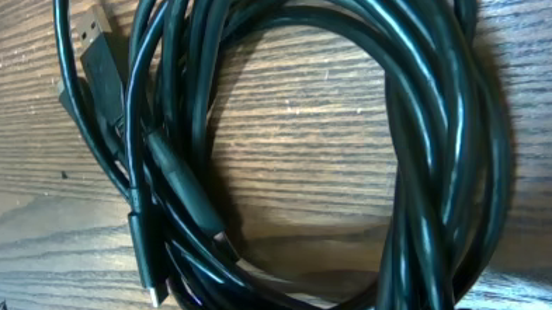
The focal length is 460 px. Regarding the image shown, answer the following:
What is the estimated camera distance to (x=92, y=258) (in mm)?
205

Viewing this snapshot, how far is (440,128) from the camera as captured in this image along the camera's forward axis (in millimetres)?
96

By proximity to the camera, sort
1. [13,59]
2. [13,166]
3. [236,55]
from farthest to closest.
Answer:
[13,166]
[13,59]
[236,55]

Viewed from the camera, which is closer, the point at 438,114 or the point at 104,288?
the point at 438,114

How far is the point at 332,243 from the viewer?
135 mm

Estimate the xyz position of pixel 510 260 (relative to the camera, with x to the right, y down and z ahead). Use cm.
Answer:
(5.4, 2.4, 11.1)

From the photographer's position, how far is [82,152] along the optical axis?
186 millimetres

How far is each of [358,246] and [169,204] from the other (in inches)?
2.21

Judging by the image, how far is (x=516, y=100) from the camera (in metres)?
0.101

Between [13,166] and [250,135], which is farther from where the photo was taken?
[13,166]

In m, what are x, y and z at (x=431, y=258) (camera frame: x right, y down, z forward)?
(0.031, 0.021, 0.094)

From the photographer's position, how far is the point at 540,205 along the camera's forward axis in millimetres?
105

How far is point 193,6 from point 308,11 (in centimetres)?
2.9

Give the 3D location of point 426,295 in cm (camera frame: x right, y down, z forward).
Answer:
(3.1, 2.9, 9.8)

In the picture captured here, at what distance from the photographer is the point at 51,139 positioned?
0.643 feet

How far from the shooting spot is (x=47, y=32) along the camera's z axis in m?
0.177

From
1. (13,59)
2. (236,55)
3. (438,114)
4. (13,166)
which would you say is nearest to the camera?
(438,114)

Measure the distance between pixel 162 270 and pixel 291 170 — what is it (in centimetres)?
5.0

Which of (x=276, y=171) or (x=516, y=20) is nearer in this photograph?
(x=516, y=20)

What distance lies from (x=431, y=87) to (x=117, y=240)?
0.147 meters

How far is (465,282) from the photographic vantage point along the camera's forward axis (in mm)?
107

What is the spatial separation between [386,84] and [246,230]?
0.222ft

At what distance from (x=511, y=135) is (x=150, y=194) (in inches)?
3.72
